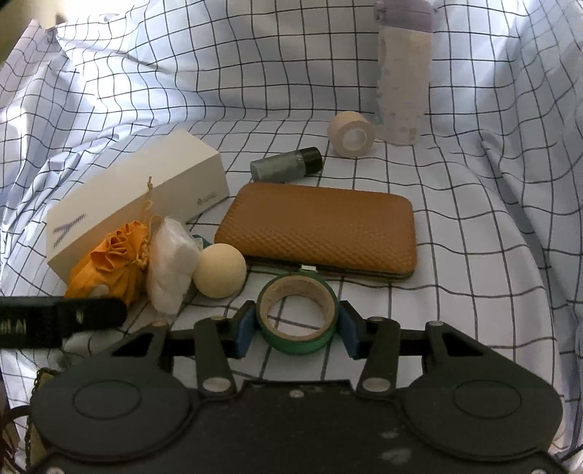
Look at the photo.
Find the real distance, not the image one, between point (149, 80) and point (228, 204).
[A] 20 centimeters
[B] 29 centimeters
B

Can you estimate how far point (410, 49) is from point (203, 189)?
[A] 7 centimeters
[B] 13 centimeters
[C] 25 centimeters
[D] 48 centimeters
C

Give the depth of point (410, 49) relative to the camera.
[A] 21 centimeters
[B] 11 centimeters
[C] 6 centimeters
A

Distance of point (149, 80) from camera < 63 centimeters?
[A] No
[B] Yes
B

